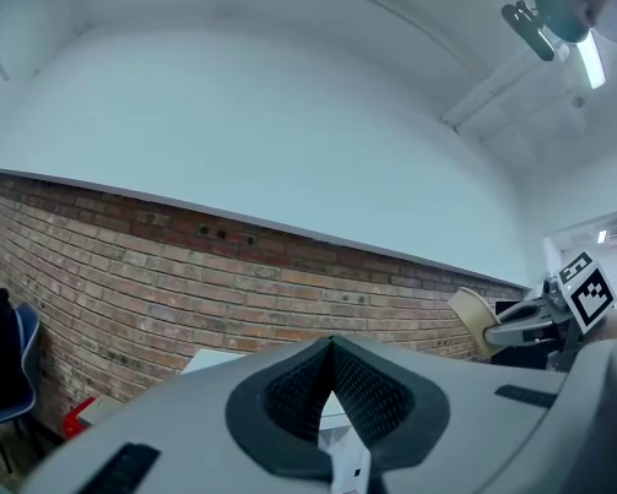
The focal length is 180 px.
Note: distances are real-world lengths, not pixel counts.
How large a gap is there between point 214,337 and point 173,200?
0.537 meters

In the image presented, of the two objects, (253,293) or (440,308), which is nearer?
(253,293)

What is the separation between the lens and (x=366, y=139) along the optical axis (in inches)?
34.98

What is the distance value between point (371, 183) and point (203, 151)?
0.741 meters

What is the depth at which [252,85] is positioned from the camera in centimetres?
77.0

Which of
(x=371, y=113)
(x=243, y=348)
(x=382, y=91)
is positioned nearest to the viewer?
(x=243, y=348)

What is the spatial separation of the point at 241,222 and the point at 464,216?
138.3 centimetres

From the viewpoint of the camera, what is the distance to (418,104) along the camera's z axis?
1191 mm

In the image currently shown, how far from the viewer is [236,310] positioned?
2.264 ft

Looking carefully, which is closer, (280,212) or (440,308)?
(280,212)

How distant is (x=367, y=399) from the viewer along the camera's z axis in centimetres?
7.0

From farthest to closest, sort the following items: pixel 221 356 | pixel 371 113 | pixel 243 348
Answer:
pixel 371 113, pixel 243 348, pixel 221 356

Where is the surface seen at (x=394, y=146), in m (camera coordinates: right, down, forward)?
(0.494, -0.597, 0.945)

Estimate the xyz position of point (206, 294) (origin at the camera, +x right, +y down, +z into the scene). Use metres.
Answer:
(-0.400, 0.185, 0.673)

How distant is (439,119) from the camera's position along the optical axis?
4.096 feet

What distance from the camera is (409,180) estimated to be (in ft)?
2.998

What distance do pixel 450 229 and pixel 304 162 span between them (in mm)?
937

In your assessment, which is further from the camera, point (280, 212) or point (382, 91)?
point (382, 91)

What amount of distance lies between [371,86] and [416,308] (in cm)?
152.5

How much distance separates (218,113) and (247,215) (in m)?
0.520

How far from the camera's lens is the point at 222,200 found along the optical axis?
629 millimetres

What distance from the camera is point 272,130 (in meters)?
0.744

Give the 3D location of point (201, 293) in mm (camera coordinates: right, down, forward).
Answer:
(-419, 180, 669)
